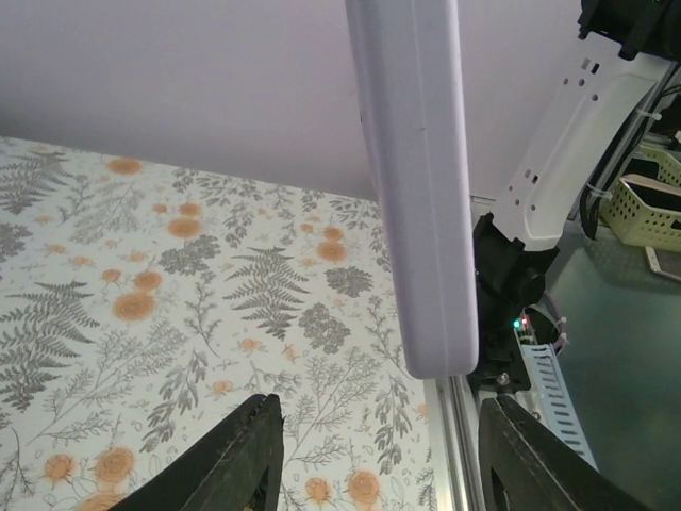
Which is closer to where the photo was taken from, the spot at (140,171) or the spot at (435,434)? The spot at (435,434)
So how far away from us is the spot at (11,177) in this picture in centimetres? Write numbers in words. Sixty-four centimetres
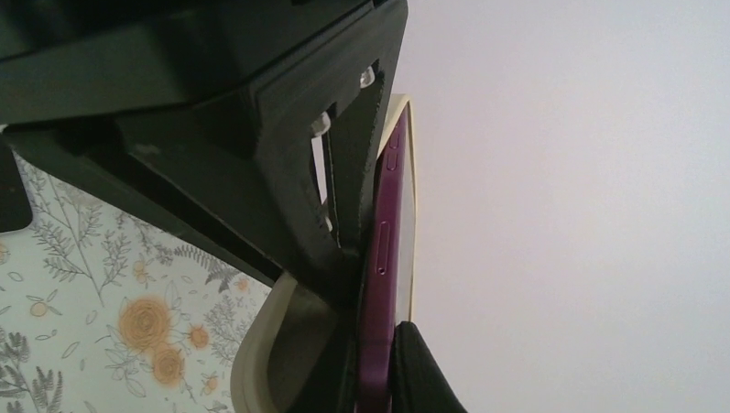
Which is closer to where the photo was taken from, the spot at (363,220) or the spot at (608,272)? The spot at (363,220)
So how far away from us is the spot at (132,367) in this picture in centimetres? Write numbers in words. Thirty-one centimetres
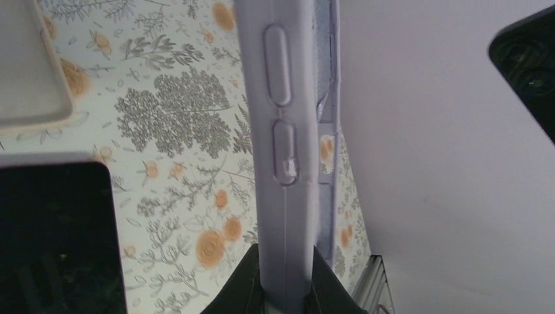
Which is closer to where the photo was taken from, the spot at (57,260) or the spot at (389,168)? The spot at (57,260)
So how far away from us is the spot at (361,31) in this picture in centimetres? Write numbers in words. Seventy centimetres
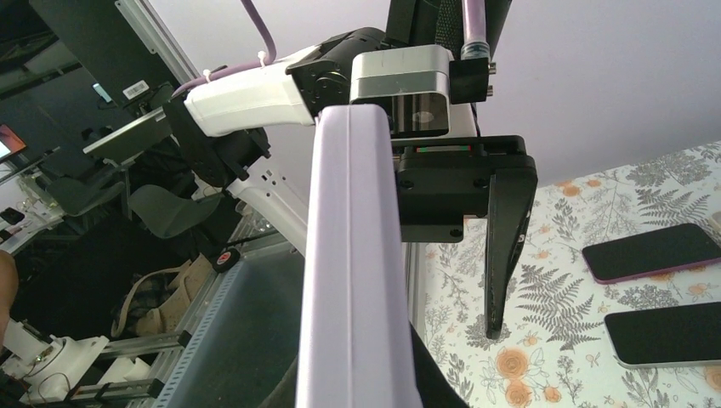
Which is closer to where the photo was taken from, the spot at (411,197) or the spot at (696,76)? The spot at (411,197)
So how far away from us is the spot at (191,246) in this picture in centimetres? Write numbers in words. One hundred eighty-eight centimetres
